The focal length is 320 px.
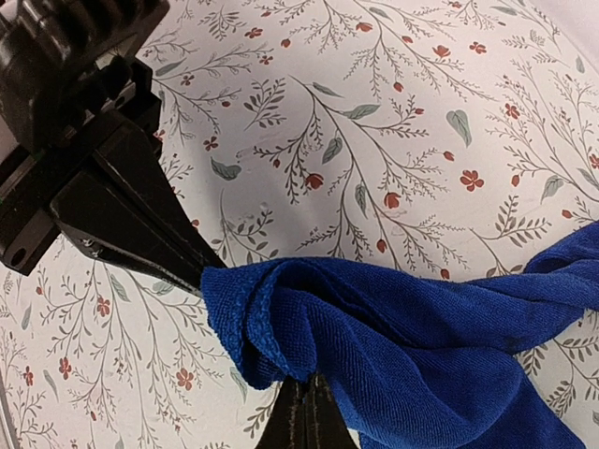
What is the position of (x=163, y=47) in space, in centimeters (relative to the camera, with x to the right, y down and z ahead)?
(-14.9, -18.9, 28.7)

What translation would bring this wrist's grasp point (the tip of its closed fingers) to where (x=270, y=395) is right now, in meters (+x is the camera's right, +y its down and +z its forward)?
(-0.020, 0.054, 0.083)

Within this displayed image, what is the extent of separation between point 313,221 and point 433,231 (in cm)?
7.8

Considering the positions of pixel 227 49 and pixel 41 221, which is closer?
pixel 41 221

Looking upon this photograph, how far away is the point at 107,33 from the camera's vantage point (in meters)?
0.042

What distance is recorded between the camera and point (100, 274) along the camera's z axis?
0.712 ft

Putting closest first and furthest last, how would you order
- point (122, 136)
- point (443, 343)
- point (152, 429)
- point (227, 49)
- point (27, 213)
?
point (27, 213) → point (122, 136) → point (443, 343) → point (152, 429) → point (227, 49)

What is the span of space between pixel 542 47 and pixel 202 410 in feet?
1.424

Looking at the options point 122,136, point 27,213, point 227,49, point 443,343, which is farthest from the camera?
point 227,49

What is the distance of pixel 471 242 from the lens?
0.186 metres

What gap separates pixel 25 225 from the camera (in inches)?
3.09

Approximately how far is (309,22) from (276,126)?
0.126 meters

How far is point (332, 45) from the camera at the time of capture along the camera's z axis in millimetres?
251

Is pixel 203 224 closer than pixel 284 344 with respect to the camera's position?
No

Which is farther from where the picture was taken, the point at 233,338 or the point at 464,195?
the point at 464,195

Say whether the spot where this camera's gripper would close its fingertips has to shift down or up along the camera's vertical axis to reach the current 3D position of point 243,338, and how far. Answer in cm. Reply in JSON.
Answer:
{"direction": "up", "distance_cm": 1.7}

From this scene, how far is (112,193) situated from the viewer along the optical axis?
0.099 meters

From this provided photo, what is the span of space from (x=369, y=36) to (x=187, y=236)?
241mm

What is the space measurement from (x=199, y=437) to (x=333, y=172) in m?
0.202

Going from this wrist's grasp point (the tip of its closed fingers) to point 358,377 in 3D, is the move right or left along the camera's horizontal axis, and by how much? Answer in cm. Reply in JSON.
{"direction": "right", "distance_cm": 1.9}

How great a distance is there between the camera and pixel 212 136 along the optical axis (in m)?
0.237

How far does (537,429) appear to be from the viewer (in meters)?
0.123

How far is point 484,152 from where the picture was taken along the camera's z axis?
20.2 centimetres

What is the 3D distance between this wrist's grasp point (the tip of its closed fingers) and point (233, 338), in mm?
28

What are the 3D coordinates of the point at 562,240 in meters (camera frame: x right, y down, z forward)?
(0.182, 0.013, 0.170)

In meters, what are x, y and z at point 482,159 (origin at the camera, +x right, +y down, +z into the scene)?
(0.130, -0.045, 0.201)

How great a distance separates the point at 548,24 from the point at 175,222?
411 millimetres
